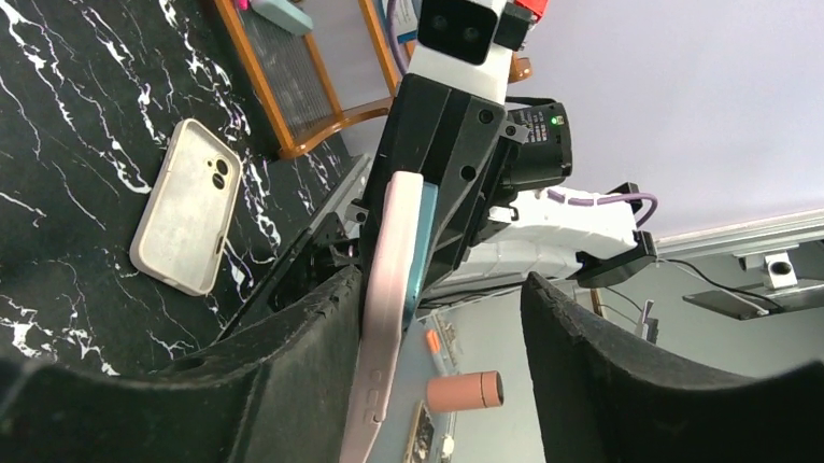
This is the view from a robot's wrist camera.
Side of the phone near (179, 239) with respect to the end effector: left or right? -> Left.
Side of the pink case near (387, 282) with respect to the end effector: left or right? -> Left.
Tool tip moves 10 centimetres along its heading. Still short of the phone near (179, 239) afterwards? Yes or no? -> Yes.
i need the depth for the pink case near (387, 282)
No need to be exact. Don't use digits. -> Fourteen centimetres.
